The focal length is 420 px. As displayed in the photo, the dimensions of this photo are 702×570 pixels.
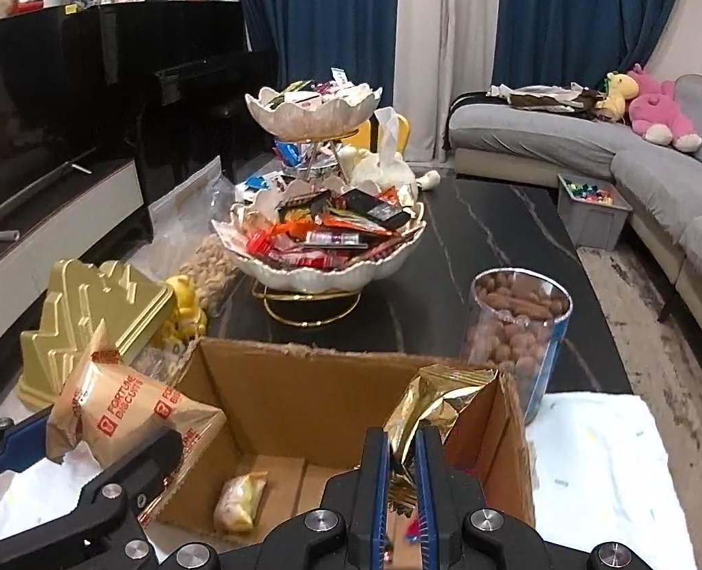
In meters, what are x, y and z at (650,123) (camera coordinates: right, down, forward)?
(1.510, -0.898, 1.664)

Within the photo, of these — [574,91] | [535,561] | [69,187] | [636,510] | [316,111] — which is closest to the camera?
[535,561]

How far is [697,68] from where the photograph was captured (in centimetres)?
175.7

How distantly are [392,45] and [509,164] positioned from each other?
109.9 cm

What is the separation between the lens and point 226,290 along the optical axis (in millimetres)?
636

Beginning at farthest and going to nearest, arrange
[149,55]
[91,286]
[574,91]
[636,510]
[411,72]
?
[411,72]
[574,91]
[149,55]
[91,286]
[636,510]

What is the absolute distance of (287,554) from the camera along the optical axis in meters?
0.065

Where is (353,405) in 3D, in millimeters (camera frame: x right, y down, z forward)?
(1, 92, 313)

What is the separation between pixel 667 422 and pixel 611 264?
0.806 m

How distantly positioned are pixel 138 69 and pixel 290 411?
6.537 feet

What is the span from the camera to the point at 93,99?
146.6cm

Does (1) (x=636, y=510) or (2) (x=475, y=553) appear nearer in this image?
(2) (x=475, y=553)

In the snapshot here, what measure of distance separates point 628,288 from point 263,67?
2.268 metres

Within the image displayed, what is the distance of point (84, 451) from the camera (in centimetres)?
36.1

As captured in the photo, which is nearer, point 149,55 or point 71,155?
point 71,155

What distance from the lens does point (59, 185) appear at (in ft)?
4.558

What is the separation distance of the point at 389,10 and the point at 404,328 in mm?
2272

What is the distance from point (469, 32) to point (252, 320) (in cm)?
238.0

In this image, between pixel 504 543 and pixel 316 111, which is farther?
pixel 316 111

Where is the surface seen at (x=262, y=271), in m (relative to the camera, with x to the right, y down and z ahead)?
(-0.103, -0.016, 0.485)

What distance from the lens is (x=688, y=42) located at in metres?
1.717

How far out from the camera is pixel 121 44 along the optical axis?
1.460 metres

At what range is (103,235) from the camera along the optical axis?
144.2 cm
